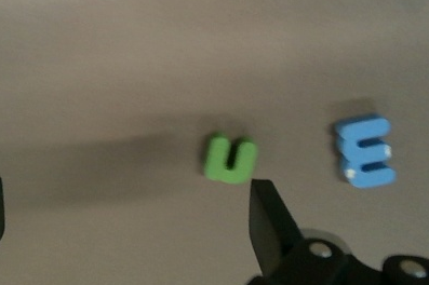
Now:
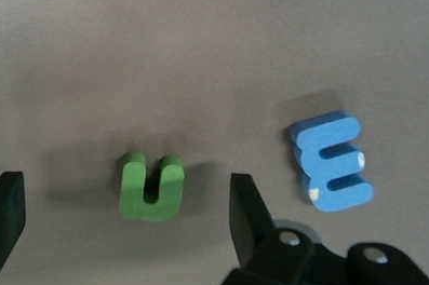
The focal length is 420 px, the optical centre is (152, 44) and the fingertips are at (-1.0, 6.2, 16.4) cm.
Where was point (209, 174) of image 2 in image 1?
[272, 152]
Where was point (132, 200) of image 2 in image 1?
[215, 166]
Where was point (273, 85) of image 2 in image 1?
[322, 90]
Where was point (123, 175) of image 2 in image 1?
[210, 147]
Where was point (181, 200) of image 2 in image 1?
[253, 169]
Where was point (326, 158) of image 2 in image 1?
[362, 147]
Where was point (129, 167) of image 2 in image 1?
[215, 141]
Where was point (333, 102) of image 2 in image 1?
[370, 106]
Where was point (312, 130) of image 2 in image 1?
[352, 126]
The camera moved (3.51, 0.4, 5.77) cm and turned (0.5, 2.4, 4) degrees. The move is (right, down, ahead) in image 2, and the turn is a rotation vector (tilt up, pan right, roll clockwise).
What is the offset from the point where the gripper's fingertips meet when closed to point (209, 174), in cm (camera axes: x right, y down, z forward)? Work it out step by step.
Same point in image 1: (272, 152)
Lens distortion: small
With the camera's turn undone = (272, 152) rotated by (-0.5, -2.4, -4) degrees = (261, 147)
Parallax in x = 261 − 209 = 52 px
Pixels from centre = 261 − 152 = 109 px
Depth = (focal length × move right − pixels from centre × move ahead) ÷ parallax = (420 × 3.51 − 109 × 5.77) ÷ 52 = (1474.2 − 628.93) ÷ 52 = 845.27 ÷ 52 = 16.3 cm
Right of the camera = (x − centre x) × depth ÷ focal length = (209 − 152) × 16.3 ÷ 420 = 2.2 cm
Down from the camera = (y − centre y) × depth ÷ focal length = (174 − 44) × 16.3 ÷ 420 = 5.0 cm
From the fingertips = (right, down, depth) − fingertips = (2.2, 5.0, 16.3) − (-1.0, 6.2, 16.4) = (3.2, -1.2, -0.1) cm
Between the fingers? maybe
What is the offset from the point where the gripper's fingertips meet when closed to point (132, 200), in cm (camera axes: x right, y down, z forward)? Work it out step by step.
Same point in image 1: (215, 166)
Lens distortion: small
With the camera's turn undone = (215, 166) rotated by (-0.5, -2.4, -4) degrees = (206, 165)
Parallax in x = 206 − 132 = 74 px
Pixels from centre = 206 − 152 = 54 px
Depth = (focal length × move right − pixels from centre × move ahead) ÷ parallax = (420 × 3.51 − 54 × 5.77) ÷ 74 = (1474.2 − 311.58) ÷ 74 = 1162.62 ÷ 74 = 15.7 cm
Right of the camera = (x − centre x) × depth ÷ focal length = (132 − 152) × 15.7 ÷ 420 = -0.7 cm
Down from the camera = (y − centre y) × depth ÷ focal length = (200 − 44) × 15.7 ÷ 420 = 5.8 cm
From the fingertips = (right, down, depth) − fingertips = (-0.7, 5.8, 15.7) − (-1.0, 6.2, 16.4) = (0.3, -0.4, -0.7) cm
Between the fingers? yes
